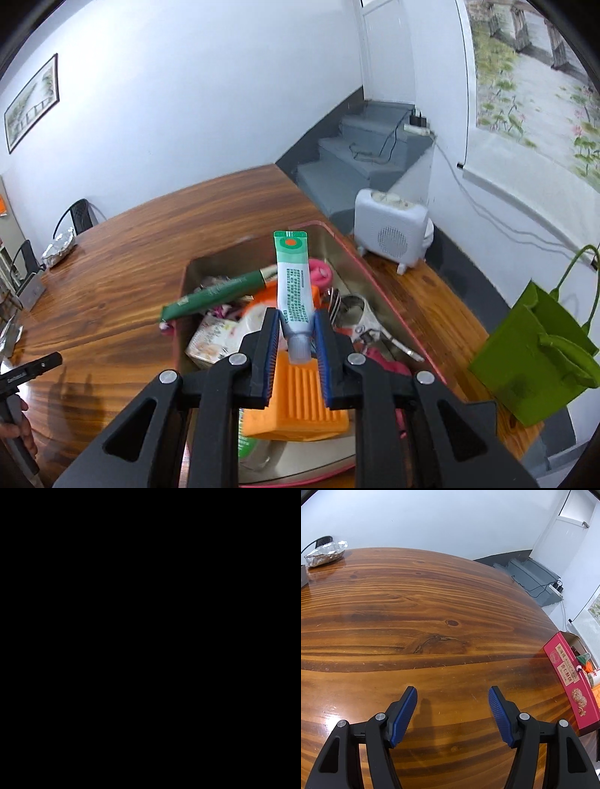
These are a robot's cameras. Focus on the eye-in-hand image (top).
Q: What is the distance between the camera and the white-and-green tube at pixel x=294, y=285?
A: That's 12.9cm.
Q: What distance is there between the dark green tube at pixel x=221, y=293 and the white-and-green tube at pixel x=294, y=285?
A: Best guess: 9.5cm.
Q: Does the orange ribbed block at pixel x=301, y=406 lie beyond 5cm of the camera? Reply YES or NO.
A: YES
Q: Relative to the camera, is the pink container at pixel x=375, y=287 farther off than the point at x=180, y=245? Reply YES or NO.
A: NO
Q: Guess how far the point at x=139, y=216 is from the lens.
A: Around 59.8cm.
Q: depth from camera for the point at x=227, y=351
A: About 17.2cm from the camera.
